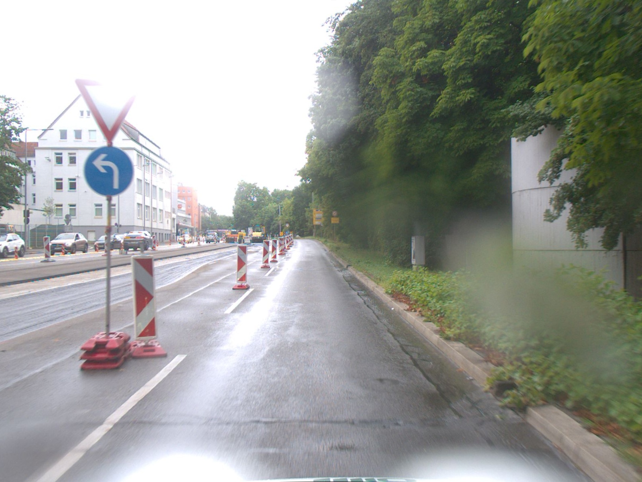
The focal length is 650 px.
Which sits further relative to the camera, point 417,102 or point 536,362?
point 417,102

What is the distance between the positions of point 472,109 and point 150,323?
1589cm

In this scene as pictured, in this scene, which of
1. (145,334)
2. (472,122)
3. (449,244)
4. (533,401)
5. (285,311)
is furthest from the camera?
(449,244)

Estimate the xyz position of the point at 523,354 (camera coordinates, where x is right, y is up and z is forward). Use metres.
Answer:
(2.10, -1.12, 6.72)

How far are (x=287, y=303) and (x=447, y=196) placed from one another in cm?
789

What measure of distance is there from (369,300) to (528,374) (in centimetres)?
915

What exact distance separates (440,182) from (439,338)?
40.1ft

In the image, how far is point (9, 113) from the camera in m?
53.7

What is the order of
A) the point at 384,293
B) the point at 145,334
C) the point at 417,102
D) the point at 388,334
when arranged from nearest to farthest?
1. the point at 145,334
2. the point at 388,334
3. the point at 384,293
4. the point at 417,102

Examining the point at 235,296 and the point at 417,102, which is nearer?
the point at 235,296

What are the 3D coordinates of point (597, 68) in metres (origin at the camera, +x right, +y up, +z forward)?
(3.47, 2.06, 8.07)

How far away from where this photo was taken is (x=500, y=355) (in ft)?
24.2

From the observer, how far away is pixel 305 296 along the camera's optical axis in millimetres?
16448

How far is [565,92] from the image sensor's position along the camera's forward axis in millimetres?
7376

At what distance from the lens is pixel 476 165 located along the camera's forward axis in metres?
19.6

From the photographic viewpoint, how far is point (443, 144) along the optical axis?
2063 cm

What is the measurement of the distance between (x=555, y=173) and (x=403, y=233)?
14.5m

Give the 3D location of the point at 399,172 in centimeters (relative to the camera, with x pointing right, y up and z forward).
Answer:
(271, 227, 2247)

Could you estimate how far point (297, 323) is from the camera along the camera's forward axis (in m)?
11.4

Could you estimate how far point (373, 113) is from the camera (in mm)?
27498

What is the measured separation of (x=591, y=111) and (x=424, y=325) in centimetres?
450

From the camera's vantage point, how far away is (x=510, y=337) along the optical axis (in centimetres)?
704

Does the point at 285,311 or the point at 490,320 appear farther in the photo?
the point at 285,311
